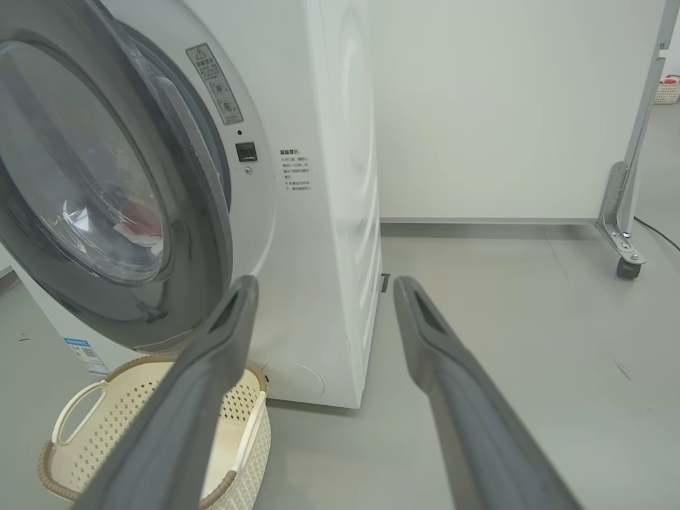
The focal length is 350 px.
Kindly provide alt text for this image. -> A robotic gripper faces the open door of a white front-loading washing machine, with a cream basket on the grey floor below.
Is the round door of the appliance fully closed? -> No, it is open.
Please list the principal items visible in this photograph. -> The photograph shows a front-loading washing machine, a woven-look laundry basket, a white panel on a wheeled stand, and two gripper fingers.
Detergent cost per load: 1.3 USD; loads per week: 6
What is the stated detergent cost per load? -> 1.3 USD
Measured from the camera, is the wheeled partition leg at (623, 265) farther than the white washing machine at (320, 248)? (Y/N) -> Y
